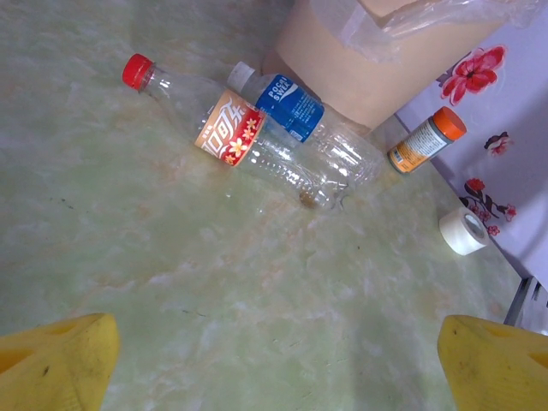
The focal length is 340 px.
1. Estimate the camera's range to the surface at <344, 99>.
41.0 cm.
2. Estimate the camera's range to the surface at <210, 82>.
31.6 cm.
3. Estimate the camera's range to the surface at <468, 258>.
52.1 cm.
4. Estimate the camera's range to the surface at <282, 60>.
42.9 cm.
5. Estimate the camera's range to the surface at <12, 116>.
25.3 cm.
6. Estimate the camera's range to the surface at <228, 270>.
28.3 cm.
